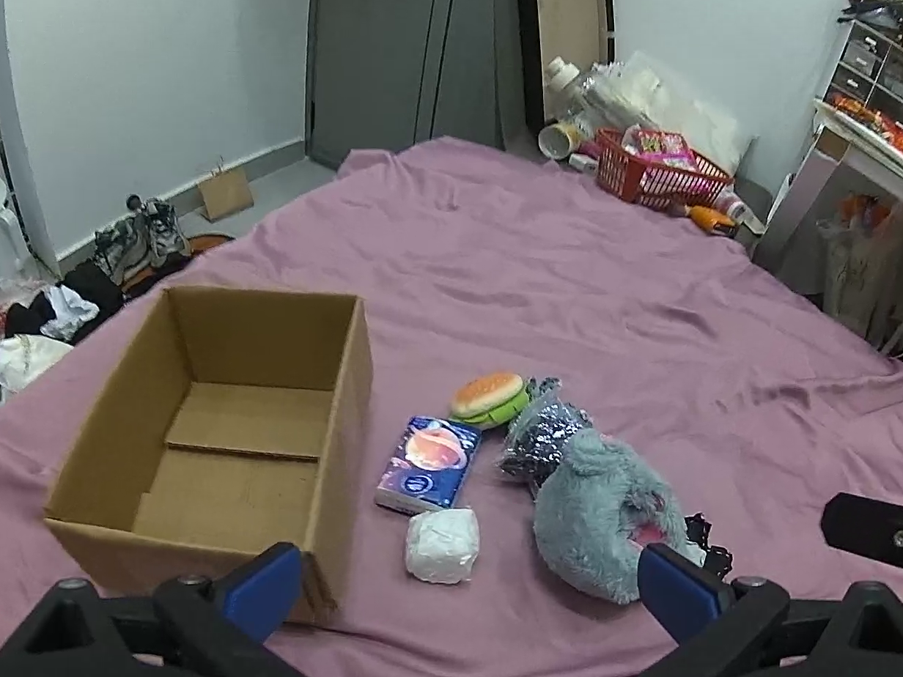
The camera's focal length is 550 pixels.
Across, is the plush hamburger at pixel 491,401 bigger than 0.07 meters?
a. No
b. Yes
a

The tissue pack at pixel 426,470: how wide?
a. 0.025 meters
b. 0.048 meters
b

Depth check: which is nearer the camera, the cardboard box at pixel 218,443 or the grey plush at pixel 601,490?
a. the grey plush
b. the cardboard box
a

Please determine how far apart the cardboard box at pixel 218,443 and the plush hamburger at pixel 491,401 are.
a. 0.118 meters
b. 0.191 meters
b

